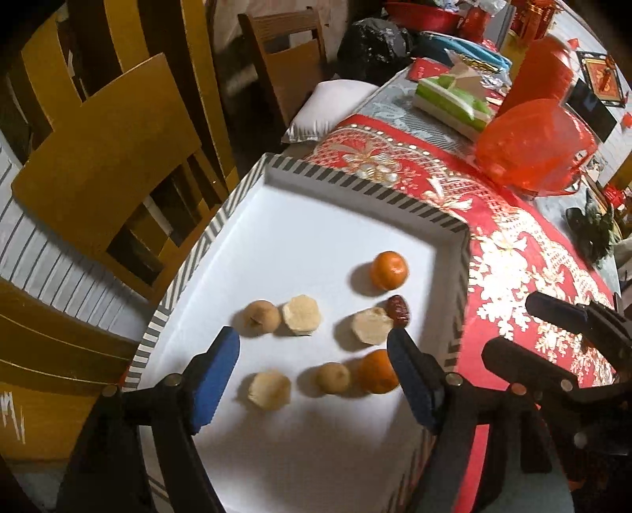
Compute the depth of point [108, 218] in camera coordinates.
34.7 centimetres.

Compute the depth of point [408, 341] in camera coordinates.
9.8 centimetres.

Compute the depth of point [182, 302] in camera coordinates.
18.5 centimetres.

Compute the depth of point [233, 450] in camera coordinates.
14.4 centimetres.

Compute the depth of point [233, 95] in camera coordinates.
57.9 centimetres.

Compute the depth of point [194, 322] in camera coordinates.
18.8 centimetres.

